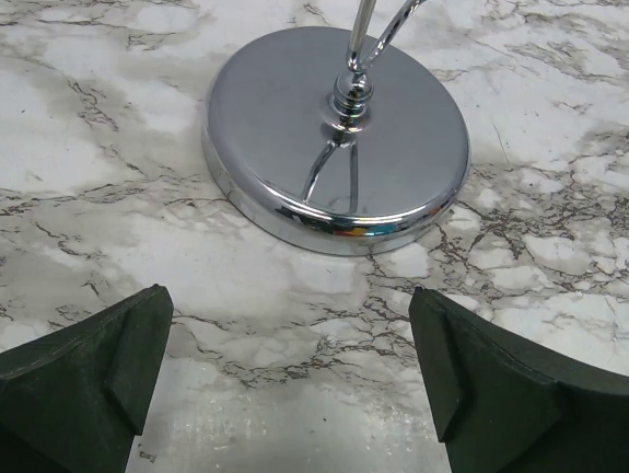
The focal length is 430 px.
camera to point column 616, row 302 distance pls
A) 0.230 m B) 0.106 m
A)
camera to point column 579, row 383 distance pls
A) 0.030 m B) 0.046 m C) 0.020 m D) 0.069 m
D)
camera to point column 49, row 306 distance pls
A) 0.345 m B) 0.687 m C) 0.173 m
C)
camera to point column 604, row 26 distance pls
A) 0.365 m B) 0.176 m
A)
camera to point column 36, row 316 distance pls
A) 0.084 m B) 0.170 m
B)
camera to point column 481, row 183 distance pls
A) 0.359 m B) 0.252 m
B)
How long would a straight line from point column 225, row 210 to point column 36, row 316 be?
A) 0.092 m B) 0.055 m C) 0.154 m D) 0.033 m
A)
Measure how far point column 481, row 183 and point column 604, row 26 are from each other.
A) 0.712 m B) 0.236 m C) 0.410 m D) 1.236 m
B)
